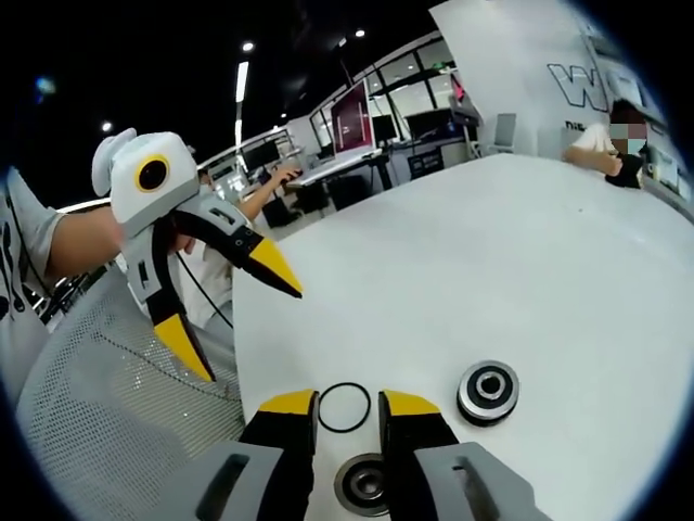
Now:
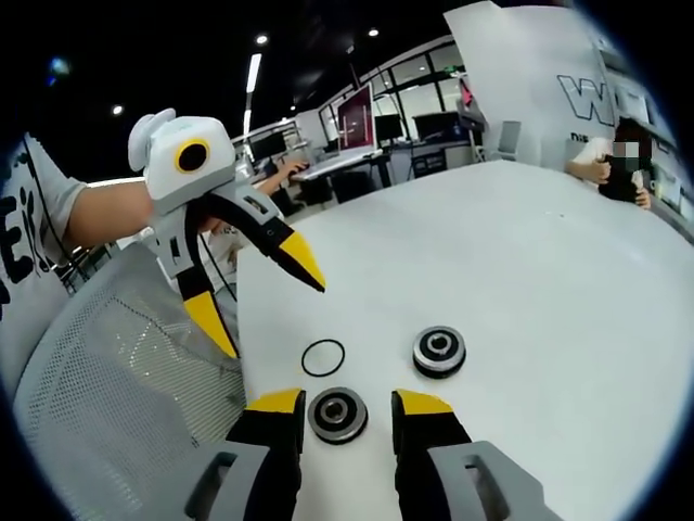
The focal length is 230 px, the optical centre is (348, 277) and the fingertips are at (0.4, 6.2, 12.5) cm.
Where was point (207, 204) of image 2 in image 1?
[174, 221]
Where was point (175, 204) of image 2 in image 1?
[141, 225]
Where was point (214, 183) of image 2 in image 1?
[178, 200]
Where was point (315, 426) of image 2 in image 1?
[344, 500]
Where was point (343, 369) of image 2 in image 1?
[370, 422]
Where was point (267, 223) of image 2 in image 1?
[234, 233]
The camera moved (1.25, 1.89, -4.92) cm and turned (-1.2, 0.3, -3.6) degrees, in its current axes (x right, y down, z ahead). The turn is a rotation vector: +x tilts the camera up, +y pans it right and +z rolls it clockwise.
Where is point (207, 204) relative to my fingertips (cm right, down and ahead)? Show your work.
Same point in image 1: (174, 221)
Lens distortion: too large to triangulate
Depth by eye ≈ 16.3 cm
Right of the camera ≈ -12.1 cm
Down from the camera ≈ -6.2 cm
Offset = (right, down, depth) − fingertips = (-12.1, -6.2, 16.3) − (0.4, 6.2, 12.5) = (-12.5, -12.4, 3.8) cm
Between the fingers? no
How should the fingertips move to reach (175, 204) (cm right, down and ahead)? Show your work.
Same point in image 1: (141, 225)
Lens distortion: too large to triangulate
Depth by eye ≈ 13.4 cm
Right of the camera ≈ -13.5 cm
Down from the camera ≈ -5.6 cm
Offset = (right, down, depth) − fingertips = (-13.5, -5.6, 13.4) − (0.4, 6.2, 12.5) = (-13.9, -11.8, 0.9) cm
Between the fingers? no
